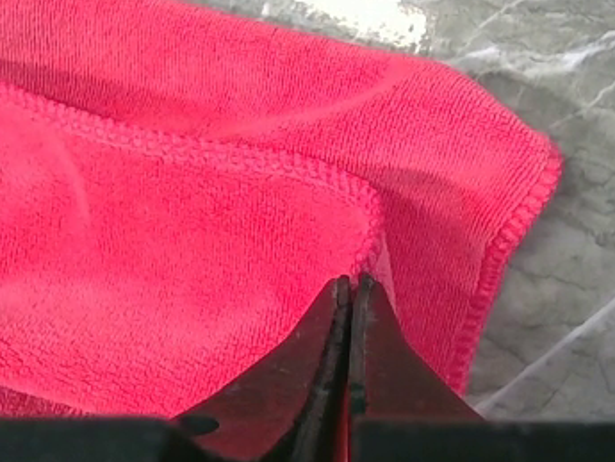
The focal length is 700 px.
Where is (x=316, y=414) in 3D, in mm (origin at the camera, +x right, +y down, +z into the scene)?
(1, 21, 83)

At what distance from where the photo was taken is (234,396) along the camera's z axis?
8.7cm

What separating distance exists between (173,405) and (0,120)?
93 mm

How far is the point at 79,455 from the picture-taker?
1.36 inches

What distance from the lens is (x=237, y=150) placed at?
0.624 feet

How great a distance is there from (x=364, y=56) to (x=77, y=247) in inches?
3.77

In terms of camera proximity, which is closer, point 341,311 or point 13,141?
point 341,311

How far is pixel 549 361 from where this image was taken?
0.20 meters

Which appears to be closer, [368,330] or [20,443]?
[20,443]

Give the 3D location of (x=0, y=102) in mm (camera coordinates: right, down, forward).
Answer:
(-84, -36, 202)

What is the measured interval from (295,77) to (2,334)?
106mm

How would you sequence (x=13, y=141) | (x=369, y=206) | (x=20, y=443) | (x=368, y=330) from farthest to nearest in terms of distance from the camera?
(x=13, y=141), (x=369, y=206), (x=368, y=330), (x=20, y=443)

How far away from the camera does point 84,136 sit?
7.76 inches

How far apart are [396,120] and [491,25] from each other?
0.04 meters

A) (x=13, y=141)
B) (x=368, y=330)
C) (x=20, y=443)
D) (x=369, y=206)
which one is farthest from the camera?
(x=13, y=141)

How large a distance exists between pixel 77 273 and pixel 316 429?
144 mm

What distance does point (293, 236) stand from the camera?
0.19 m

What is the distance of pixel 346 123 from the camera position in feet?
0.62

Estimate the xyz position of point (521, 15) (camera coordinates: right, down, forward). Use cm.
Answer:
(5.9, -5.9, 18.6)

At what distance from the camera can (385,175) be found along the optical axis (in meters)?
0.19

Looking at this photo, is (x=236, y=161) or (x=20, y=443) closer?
(x=20, y=443)

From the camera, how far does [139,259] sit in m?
0.20

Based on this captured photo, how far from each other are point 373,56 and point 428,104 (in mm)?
21
